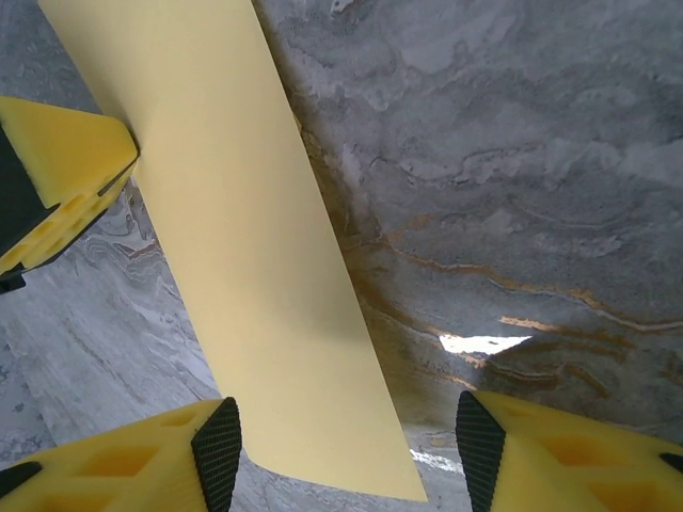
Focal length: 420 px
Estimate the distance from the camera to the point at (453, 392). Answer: 100 millimetres
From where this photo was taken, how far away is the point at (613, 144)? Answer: 64 millimetres
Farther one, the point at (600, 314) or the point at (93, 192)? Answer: the point at (93, 192)
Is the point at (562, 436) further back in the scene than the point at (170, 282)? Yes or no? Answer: no
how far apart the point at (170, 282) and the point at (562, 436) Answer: 156 millimetres
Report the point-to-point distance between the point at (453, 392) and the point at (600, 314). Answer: 40 millimetres
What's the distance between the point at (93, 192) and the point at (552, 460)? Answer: 151 millimetres
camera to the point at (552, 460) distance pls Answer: 61 millimetres
